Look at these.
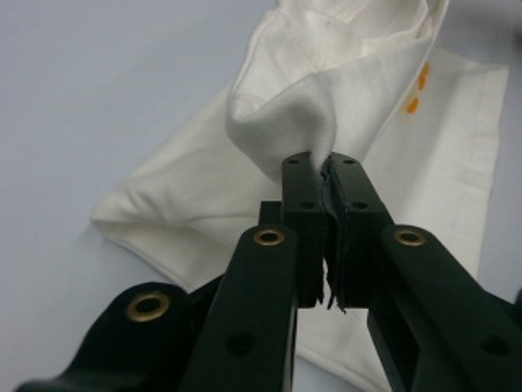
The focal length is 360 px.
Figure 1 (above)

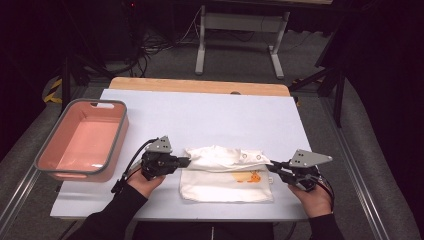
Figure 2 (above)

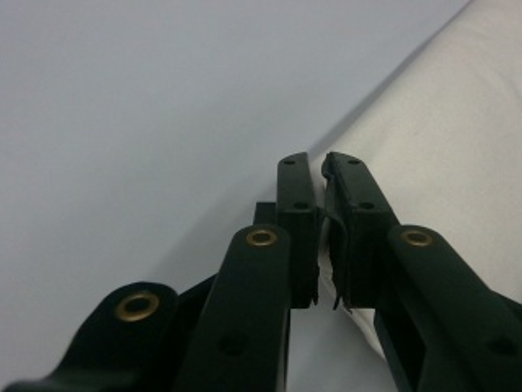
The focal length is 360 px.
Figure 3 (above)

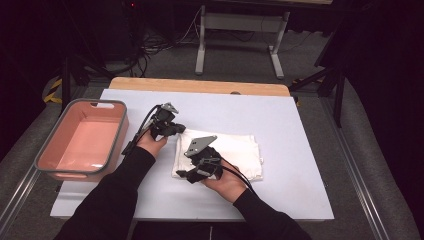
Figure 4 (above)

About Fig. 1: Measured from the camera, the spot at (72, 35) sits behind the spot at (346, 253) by 0.16 m.
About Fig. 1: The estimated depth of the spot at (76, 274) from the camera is 0.16 m.
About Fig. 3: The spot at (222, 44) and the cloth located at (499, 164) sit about 0.14 m from each other.
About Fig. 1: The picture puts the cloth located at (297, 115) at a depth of 0.11 m.
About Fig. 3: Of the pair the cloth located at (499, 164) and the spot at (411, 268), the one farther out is the cloth located at (499, 164).
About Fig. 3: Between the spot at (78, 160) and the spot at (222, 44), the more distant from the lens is the spot at (222, 44).
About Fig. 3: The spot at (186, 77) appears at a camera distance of 0.17 m.
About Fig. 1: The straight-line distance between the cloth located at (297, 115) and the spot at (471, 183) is 0.15 m.
